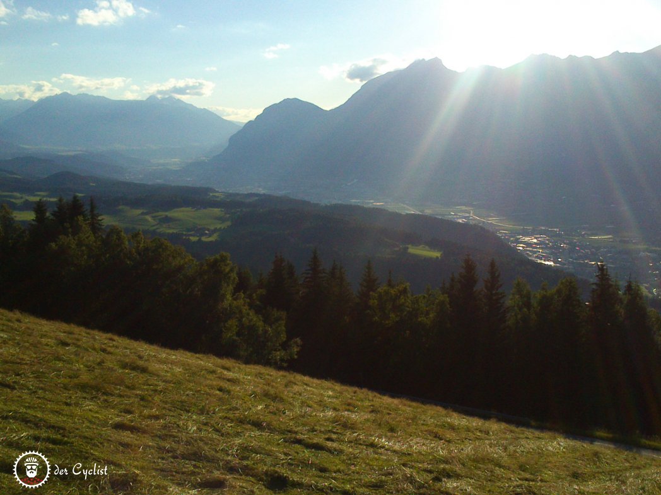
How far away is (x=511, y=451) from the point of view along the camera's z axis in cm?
1414

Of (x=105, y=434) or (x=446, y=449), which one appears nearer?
(x=105, y=434)

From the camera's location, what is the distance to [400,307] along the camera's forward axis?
4234 centimetres

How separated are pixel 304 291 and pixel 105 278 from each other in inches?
836

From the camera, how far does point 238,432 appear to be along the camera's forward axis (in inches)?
424

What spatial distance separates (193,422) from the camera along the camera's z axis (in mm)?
10727

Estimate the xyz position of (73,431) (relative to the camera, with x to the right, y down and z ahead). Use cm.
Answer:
(-509, 364, 840)

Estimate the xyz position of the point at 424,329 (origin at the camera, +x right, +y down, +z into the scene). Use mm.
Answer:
(8807, 7688, 39594)

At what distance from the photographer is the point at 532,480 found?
11195 millimetres

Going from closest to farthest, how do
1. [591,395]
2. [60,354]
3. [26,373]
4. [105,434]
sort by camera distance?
[105,434] < [26,373] < [60,354] < [591,395]

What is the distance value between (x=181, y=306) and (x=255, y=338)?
6780 mm

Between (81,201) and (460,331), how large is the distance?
152 feet

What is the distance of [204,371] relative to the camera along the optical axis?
56.5 ft

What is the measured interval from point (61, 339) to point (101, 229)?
4227 centimetres

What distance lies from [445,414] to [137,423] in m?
15.8

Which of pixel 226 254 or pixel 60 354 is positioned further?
pixel 226 254

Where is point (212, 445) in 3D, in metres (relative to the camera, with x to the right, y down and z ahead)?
(-2.61, 4.41, 9.42)

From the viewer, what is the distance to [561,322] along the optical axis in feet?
114

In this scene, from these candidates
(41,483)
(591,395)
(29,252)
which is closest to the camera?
(41,483)

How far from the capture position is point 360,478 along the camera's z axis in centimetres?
902

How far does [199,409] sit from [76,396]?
3.11 meters

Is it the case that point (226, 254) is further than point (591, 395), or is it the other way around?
point (226, 254)

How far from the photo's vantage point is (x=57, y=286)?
113ft
